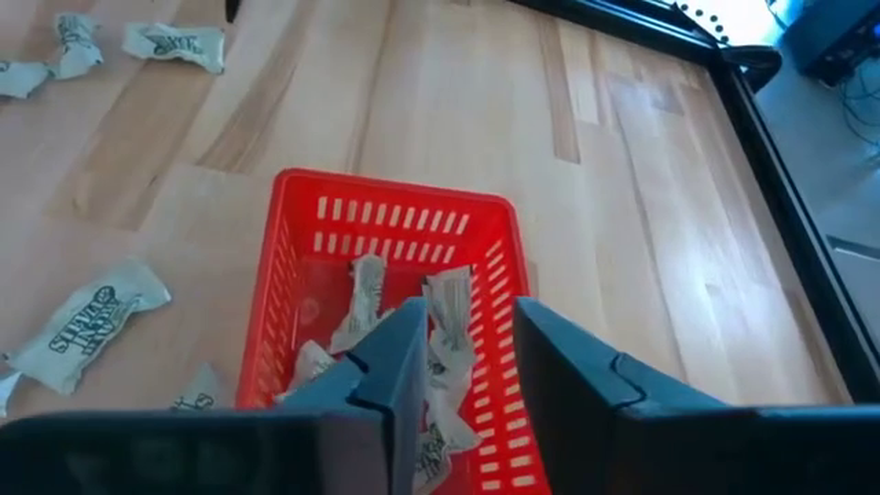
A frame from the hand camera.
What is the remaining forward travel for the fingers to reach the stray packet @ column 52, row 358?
About 2.1 inches.
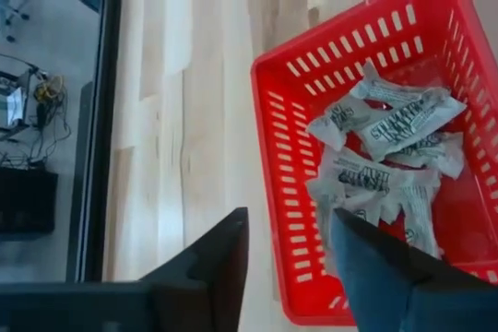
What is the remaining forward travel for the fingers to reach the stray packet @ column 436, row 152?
About 2.3 inches.
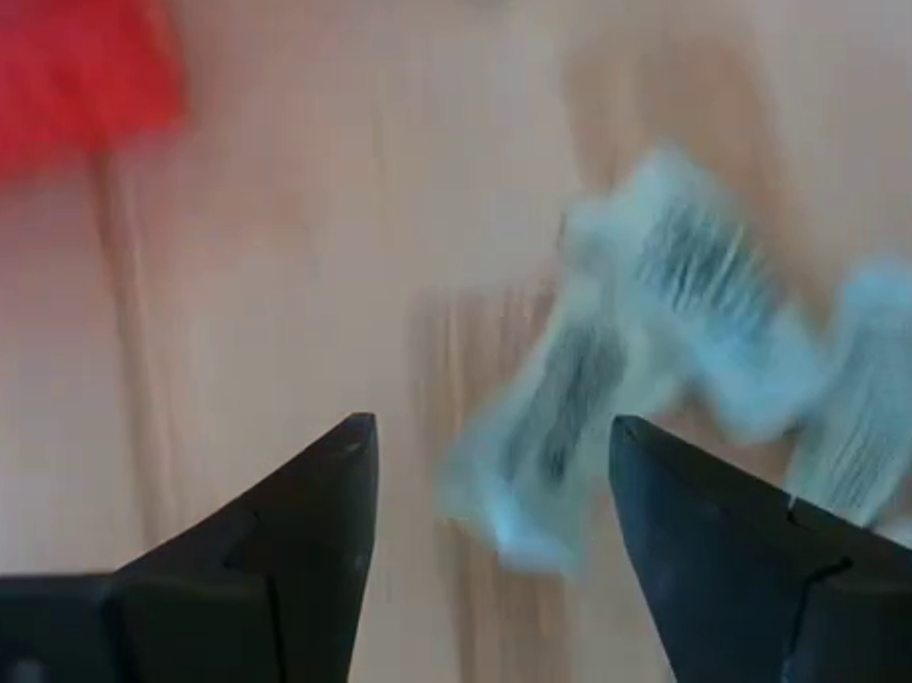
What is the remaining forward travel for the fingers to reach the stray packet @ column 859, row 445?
About 0.3 inches.
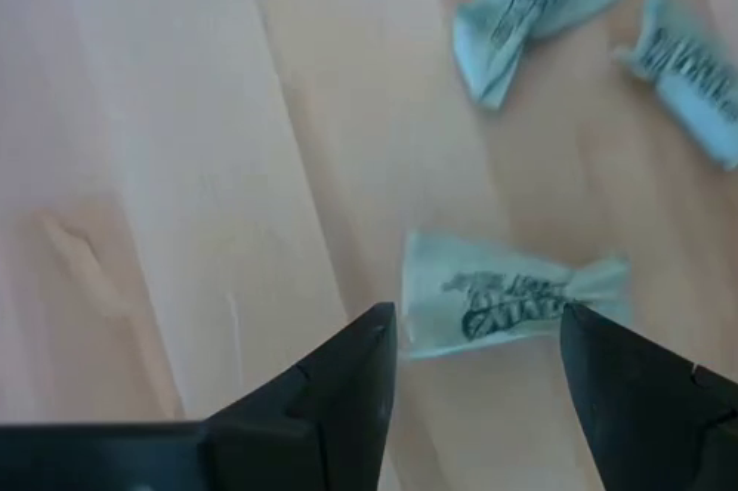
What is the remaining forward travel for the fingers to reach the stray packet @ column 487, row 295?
About 0.3 inches.
